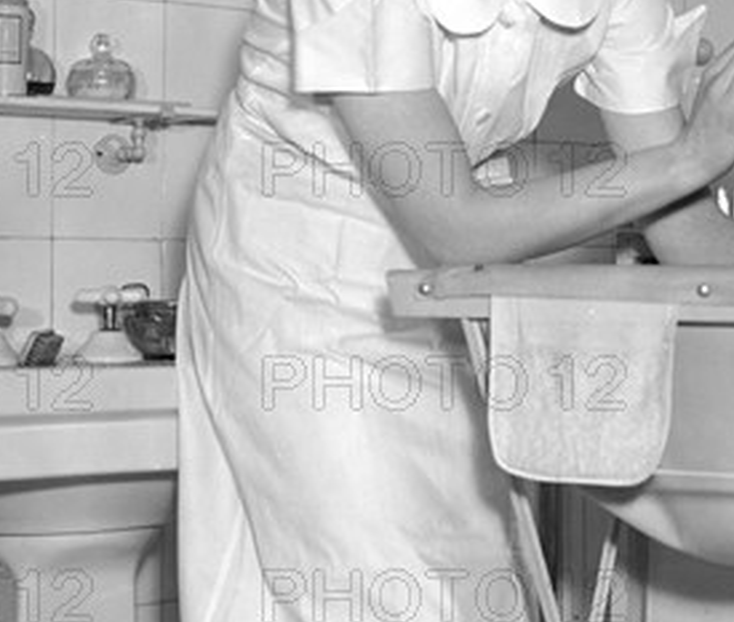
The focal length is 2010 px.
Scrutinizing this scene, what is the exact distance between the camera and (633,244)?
95.0 inches

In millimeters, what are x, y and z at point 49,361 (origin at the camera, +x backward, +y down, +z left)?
(-2361, 57, 364)

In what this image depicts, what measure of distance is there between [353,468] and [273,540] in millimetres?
107

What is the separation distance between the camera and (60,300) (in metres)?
2.52

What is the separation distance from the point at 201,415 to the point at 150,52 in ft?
2.56

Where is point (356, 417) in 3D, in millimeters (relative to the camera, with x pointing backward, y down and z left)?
(-1790, 94, 9)

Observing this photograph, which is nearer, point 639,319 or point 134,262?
point 639,319

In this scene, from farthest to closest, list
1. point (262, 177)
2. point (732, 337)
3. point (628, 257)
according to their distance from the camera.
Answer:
point (628, 257), point (262, 177), point (732, 337)

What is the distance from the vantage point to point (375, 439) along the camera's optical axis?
1.79 meters

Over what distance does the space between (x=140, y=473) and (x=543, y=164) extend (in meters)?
1.04

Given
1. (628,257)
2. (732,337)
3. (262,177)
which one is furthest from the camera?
(628,257)

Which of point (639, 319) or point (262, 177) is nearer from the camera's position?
point (639, 319)

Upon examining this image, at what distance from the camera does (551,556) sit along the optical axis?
8.04 ft

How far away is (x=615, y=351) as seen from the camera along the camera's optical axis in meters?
1.59

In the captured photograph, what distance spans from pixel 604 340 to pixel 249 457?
1.32 feet

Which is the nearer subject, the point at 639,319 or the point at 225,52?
the point at 639,319

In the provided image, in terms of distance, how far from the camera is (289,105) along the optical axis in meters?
1.84

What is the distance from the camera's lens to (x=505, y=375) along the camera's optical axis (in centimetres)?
165

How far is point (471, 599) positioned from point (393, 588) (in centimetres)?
8

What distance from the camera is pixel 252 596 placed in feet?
6.10

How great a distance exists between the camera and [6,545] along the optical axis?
2140mm

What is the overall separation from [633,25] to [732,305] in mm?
476

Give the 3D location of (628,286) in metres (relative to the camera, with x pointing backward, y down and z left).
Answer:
(-1.59, -0.02, -0.21)
